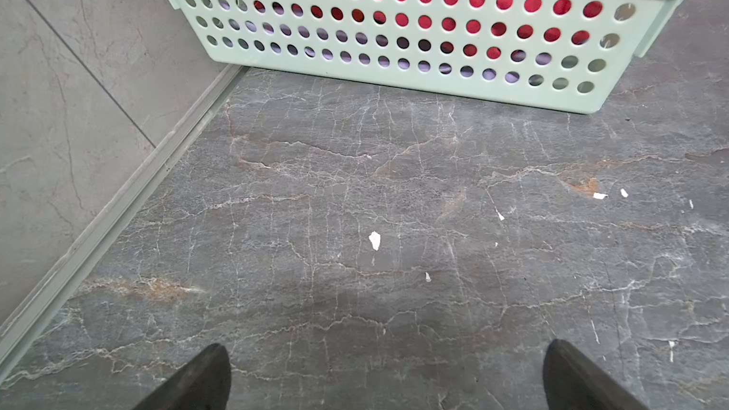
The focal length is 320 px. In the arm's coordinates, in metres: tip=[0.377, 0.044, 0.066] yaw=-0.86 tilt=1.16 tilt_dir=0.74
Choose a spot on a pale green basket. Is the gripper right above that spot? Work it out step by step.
Pale green basket: pixel (280, 27)
Spot straight below the gripper: (392, 403)
Gap right in the image ~ -0.076 m
Gap up in the image ~ 0.214 m
Image right, in the arm's axes = (cos(yaw), sin(yaw)) = (cos(-0.86), sin(-0.86)) = (0.652, -0.758)
Image up, in the arm's axes = (-sin(yaw), cos(yaw)) = (0.758, 0.652)
Move = gap right * image right + gap up * image up = -0.076 * (0.652, -0.758) + 0.214 * (0.758, 0.652) = (0.113, 0.197) m
New position = tip + move = (0.377, 0.044) + (0.113, 0.197) = (0.490, 0.241) m
Length of the move = sqrt(0.113**2 + 0.197**2) = 0.227 m
Lined up (within 0.02 m)? 0.227 >= 0.02, so no
